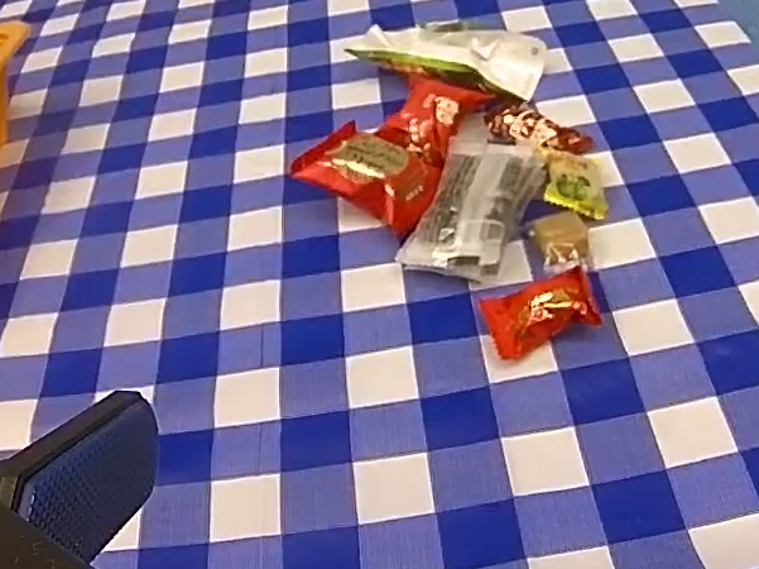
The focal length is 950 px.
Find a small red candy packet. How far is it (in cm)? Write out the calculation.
Pixel: (528, 318)
Endpoints: (490, 332), (593, 297)
Size in pixels = √((593 − 490)² + (332 − 297)²) = 109 px
Actual size ≈ 4.5 cm
Distance = focal length × actual size / size in pixels = 950 × 4.5 / 109 = 39.2 cm
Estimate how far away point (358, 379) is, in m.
0.382
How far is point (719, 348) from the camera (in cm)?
37.4
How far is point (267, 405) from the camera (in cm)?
37.6
